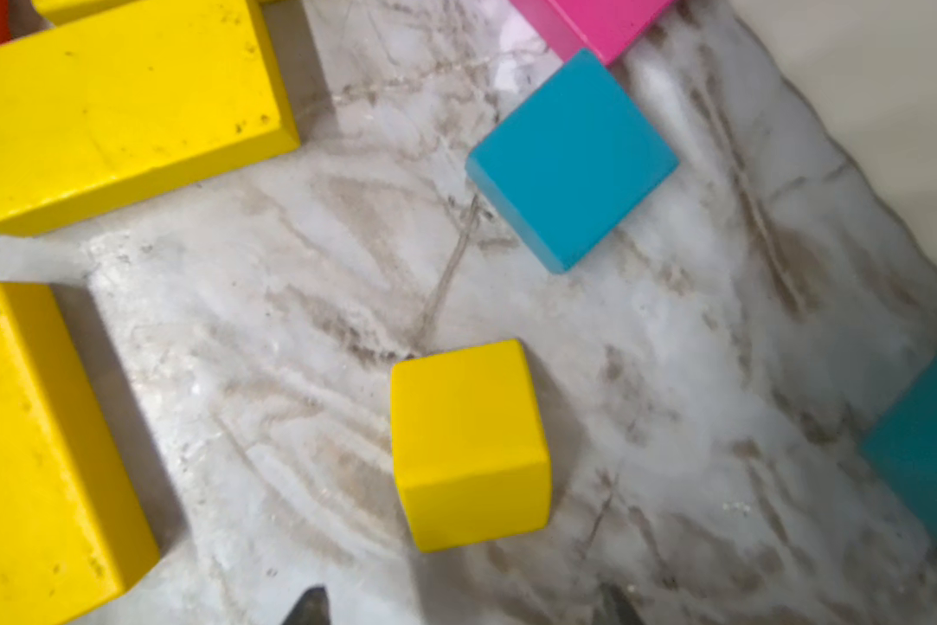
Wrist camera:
[request] Which way, rightward or leftward in the camera's view, must the yellow bar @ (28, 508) be slid to knock into the teal block @ (575, 157)?
(a) rightward
(b) leftward
[reply] a
[request] Asked which side of the yellow bar the teal block @ (575, 157) is on, which answer would be the truth, right or left?
(a) right
(b) left
[reply] a
[request] If the image is covered over from the bottom upward, is the yellow bar hidden before the teal block @ (575, 157)?
(a) yes
(b) no
[reply] a
[request] Scanning upward from the bottom edge of the image, which of the teal block @ (575, 157) or the yellow bar do you hit last?
(a) the teal block
(b) the yellow bar
[reply] a
